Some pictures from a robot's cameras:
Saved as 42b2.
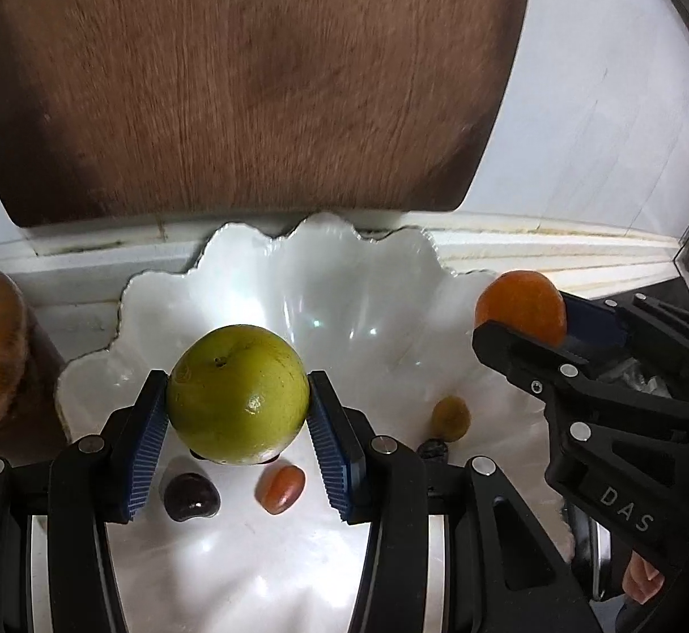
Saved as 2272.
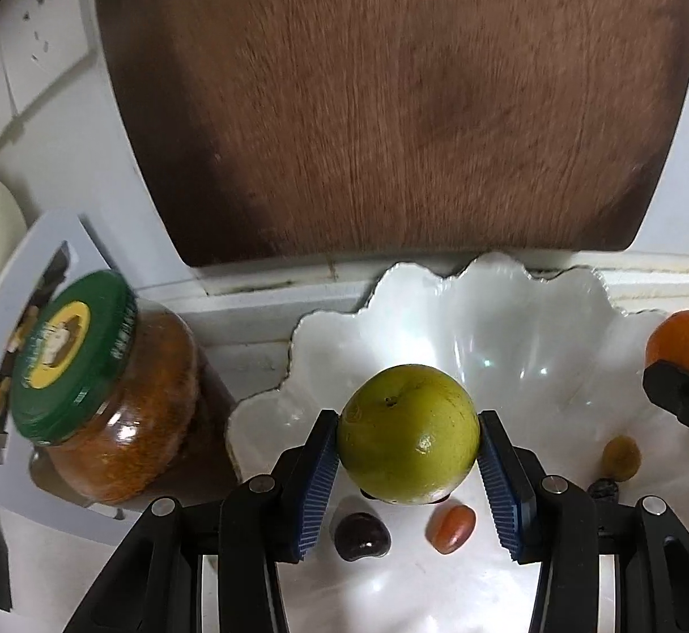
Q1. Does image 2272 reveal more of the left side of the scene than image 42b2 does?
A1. Yes.

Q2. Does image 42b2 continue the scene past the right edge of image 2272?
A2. Yes.

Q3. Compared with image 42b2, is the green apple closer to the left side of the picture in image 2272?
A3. No.

